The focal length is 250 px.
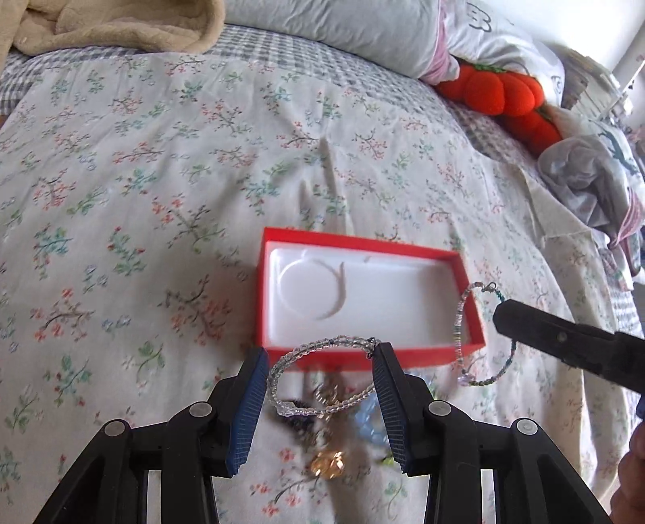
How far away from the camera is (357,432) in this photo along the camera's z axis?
20.8 cm

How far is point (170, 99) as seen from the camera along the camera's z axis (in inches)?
13.54

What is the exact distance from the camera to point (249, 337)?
0.226 m

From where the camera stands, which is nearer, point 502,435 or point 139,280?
point 502,435

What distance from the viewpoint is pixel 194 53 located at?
335 millimetres

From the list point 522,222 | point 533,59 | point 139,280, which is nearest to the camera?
point 139,280

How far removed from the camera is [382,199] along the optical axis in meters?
0.351

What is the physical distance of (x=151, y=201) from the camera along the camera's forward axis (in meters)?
0.249

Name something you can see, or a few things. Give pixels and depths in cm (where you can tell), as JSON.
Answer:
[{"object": "orange plush toy", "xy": [500, 94], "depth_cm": 60.5}, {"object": "clear beaded bracelet", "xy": [281, 362]}, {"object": "red box", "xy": [360, 358]}]

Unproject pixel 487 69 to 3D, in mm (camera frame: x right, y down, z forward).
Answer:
(489, -600, 629)

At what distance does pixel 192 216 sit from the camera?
26.0 centimetres

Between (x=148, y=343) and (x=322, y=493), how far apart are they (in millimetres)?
172

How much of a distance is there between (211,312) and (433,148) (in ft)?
1.451

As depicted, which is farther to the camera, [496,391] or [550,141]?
[550,141]

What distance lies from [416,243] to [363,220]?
70 mm

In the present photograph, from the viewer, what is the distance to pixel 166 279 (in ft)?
0.716

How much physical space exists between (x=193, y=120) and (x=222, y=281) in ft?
0.884

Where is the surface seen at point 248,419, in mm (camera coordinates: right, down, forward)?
(-24, 47, 83)
